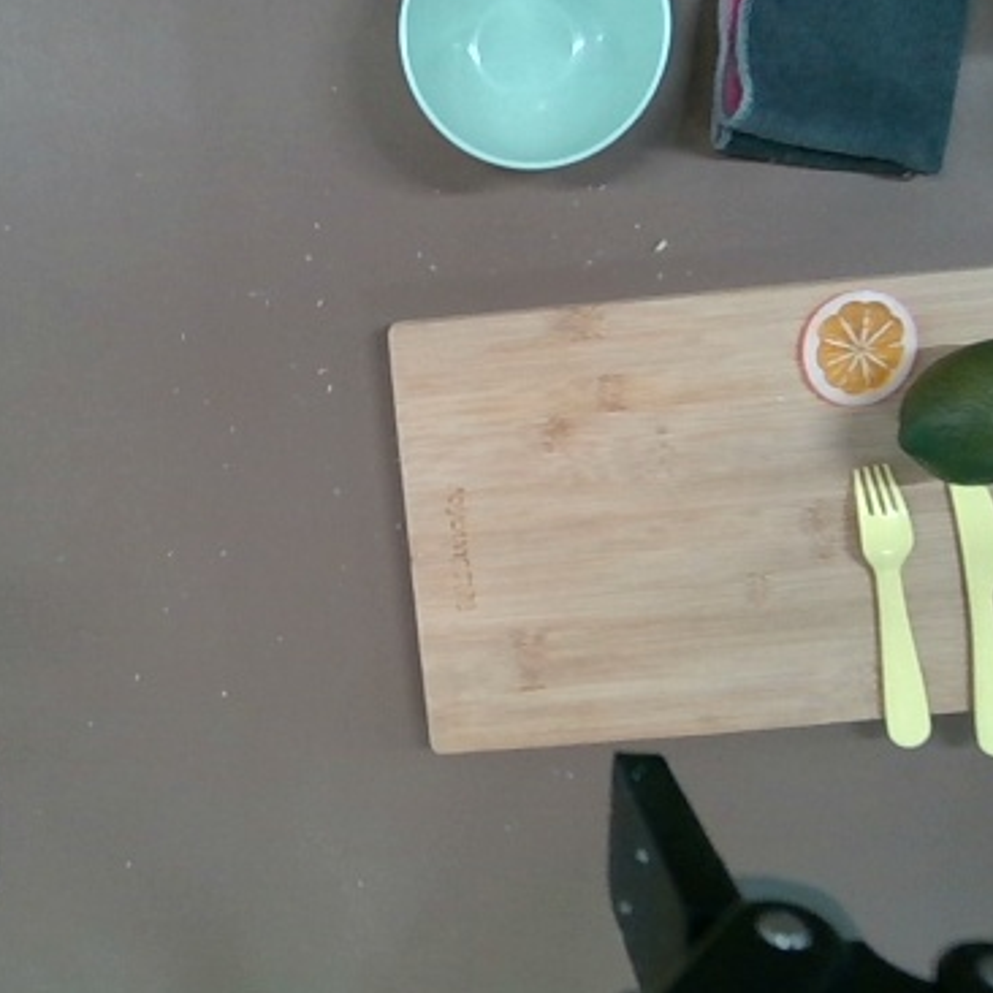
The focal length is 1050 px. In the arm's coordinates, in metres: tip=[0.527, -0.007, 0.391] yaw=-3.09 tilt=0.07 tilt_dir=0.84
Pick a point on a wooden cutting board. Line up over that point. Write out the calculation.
Wooden cutting board: pixel (701, 527)
Spot straight below the gripper: (390, 388)
Gap right in the picture ≈ 0.160 m
Gap up in the picture ≈ -0.074 m
Picture right, in the arm's axes = (cos(yaw), sin(yaw)) = (cos(-3.09), sin(-3.09)) = (-0.999, -0.052)
Picture up, in the arm's axes = (-sin(yaw), cos(yaw)) = (0.052, -0.999)
Move = gap right * picture right + gap up * picture up = 0.160 * (-0.999, -0.052) + (-0.074) * (0.052, -0.999) = (-0.164, 0.066) m
New position = tip + move = (0.527, -0.007) + (-0.164, 0.066) = (0.363, 0.059) m
Distance to move = sqrt((-0.164)^2 + 0.066^2) = 0.177 m
Lined up already (within 0.02 m)? 0.177 >= 0.02, so no
